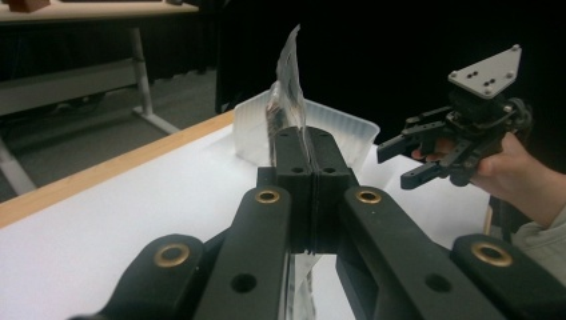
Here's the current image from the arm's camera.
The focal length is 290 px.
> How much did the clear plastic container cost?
Can't tell from the photo.
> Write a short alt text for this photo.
A black gripper pinches a thin, shiny piece of packaging in front of a clear plastic container, while a hand is at a second gripper on the right.
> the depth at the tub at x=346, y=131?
approximately 0.530 m
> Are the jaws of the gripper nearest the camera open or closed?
Closed.
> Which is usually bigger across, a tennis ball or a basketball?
A basketball is much bigger across than a tennis ball.
